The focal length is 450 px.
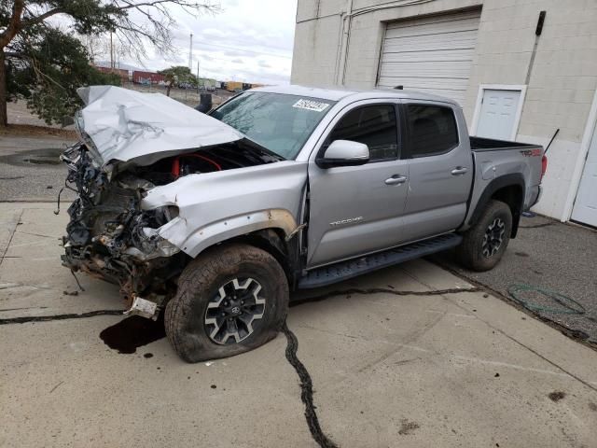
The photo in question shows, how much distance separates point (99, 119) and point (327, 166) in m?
1.73

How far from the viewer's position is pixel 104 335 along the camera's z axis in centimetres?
331

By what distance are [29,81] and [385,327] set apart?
1588 centimetres

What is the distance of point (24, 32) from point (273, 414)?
51.5 ft

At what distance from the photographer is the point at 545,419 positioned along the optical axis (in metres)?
2.87

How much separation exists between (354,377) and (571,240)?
5468 mm

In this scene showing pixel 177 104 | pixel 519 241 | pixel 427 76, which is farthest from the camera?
pixel 427 76

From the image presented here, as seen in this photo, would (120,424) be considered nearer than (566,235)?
Yes

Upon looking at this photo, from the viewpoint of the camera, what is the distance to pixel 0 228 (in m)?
5.09

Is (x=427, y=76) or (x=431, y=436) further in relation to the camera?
(x=427, y=76)

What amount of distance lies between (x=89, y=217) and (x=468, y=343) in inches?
123

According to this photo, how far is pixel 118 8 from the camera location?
14766 mm

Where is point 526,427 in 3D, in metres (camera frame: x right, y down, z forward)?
(1.41, 1.26, 2.79)

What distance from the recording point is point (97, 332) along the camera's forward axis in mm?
3336

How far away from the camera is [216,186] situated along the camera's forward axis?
2875 millimetres

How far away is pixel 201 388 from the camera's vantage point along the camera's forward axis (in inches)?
112

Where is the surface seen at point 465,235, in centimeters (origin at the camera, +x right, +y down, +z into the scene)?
(188, 13, 510)

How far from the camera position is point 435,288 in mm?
4738

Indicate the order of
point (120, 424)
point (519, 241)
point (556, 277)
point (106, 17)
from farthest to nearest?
1. point (106, 17)
2. point (519, 241)
3. point (556, 277)
4. point (120, 424)

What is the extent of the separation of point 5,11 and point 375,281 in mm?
15123

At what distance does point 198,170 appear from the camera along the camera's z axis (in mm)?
3289

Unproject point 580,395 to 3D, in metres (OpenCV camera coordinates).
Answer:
(1.97, 1.20, 3.15)

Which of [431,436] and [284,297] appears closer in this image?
[431,436]
